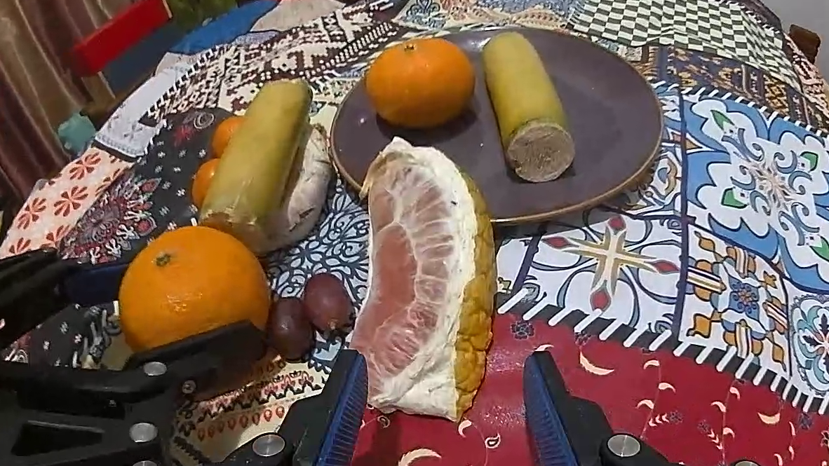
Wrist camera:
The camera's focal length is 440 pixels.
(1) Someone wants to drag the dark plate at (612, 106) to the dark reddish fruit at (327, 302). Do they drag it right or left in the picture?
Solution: Left
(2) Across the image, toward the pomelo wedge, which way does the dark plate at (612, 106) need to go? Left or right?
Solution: Left
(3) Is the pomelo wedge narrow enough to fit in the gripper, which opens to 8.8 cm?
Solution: Yep
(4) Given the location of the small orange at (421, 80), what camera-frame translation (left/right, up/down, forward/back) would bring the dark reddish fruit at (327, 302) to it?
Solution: 3.4 cm to the right; 11.5 cm up; 5.7 cm forward
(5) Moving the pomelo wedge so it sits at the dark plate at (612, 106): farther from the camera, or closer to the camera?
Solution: Farther
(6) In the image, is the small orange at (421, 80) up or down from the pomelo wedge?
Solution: Up
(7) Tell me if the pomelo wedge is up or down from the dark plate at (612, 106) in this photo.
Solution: Down
